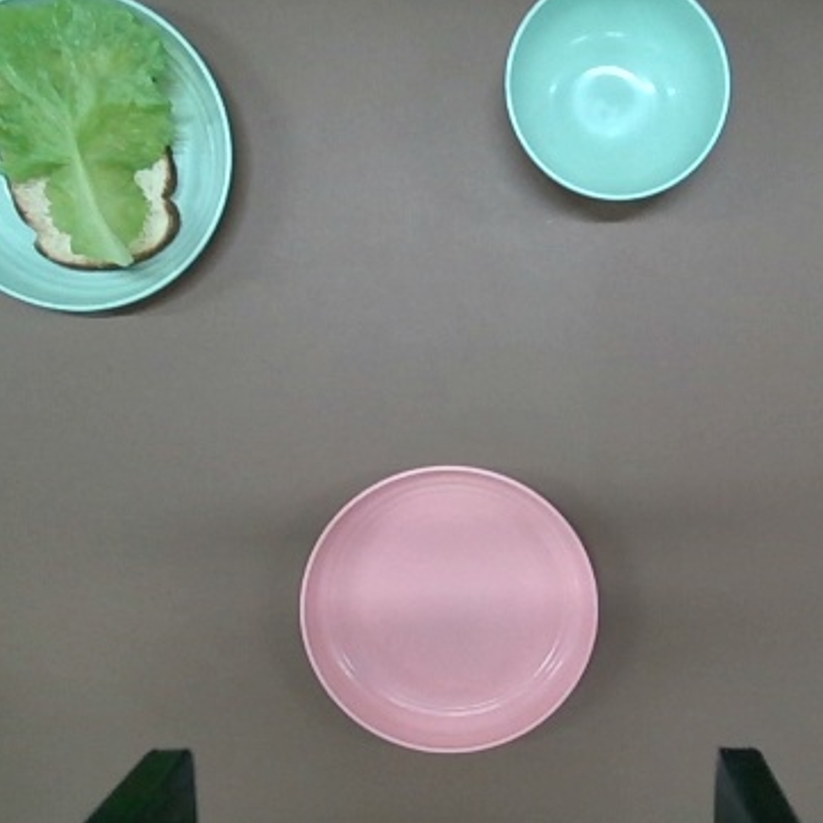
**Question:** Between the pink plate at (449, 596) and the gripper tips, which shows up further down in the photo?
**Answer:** The gripper tips

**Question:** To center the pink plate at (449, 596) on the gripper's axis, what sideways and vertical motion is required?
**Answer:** 35mm to the left, 88mm down

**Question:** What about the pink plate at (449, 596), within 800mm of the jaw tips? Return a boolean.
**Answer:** True

